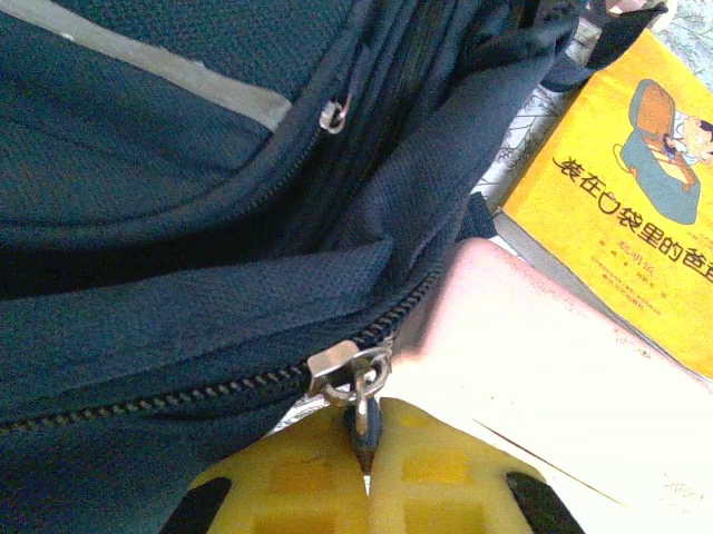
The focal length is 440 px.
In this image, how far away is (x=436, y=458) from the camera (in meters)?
0.07

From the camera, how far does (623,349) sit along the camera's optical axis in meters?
0.19

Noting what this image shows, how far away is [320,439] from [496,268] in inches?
4.97

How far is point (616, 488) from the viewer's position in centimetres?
19.1

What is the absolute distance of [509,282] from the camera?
0.18m

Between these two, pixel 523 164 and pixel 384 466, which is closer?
pixel 384 466

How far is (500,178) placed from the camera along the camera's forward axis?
0.23 meters

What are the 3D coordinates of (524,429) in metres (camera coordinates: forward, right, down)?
(0.173, 0.066, 0.065)

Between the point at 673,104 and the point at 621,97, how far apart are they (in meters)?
0.05

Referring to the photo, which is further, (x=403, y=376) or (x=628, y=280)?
(x=628, y=280)

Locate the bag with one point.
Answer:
(167,167)

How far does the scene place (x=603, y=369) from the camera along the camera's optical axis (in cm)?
18.5

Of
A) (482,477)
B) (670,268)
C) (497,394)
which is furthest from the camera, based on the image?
(670,268)

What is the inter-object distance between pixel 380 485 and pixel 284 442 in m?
0.02

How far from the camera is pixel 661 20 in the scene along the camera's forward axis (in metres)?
0.32

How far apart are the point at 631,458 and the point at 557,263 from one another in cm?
9.1

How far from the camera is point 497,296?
0.580 ft

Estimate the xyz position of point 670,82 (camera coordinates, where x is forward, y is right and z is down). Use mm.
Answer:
(293, 211, -126)
